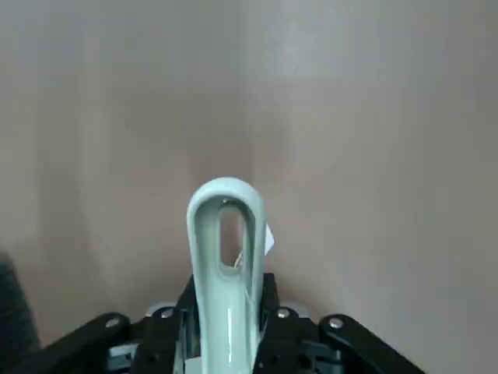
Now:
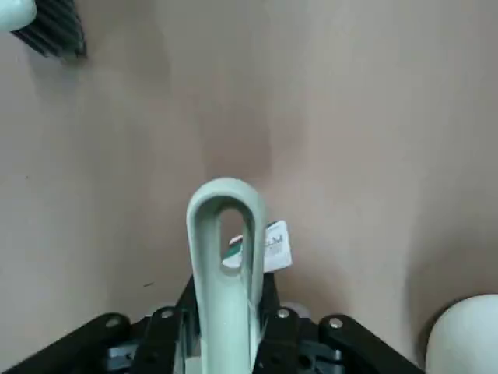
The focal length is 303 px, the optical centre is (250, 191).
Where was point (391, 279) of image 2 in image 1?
out of view
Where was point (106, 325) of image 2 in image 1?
on the gripper
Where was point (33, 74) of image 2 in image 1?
out of view
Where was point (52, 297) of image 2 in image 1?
out of view
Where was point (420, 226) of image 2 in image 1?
out of view
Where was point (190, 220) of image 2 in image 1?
moved
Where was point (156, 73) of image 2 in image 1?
out of view
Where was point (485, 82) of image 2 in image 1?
out of view
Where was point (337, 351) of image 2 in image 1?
on the gripper
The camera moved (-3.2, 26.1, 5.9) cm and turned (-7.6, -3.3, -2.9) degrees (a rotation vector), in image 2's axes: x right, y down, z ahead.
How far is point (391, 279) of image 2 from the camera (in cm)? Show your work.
In image 1: out of view, so can't triangulate
Depth by eye ≈ 25.7 cm
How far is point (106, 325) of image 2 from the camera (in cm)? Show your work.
In image 1: it moves with the camera, so can't triangulate
Depth by eye ≈ 10.0 cm
